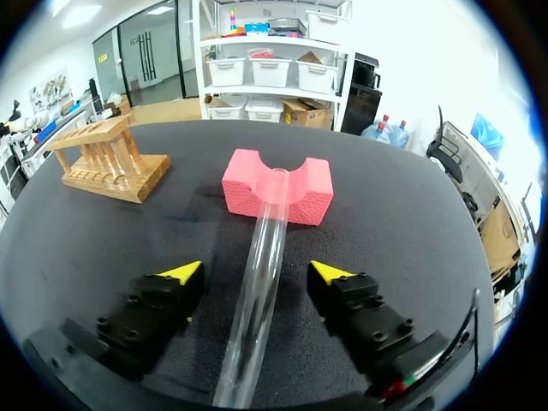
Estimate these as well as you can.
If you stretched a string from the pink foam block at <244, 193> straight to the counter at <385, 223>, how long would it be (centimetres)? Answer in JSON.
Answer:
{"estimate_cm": 14.3}
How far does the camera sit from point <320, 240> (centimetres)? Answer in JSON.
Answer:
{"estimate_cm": 14.0}
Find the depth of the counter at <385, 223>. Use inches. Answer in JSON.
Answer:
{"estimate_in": 6.0}
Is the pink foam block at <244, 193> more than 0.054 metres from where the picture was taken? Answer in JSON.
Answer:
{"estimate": true}
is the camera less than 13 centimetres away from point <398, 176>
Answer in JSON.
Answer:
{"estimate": false}
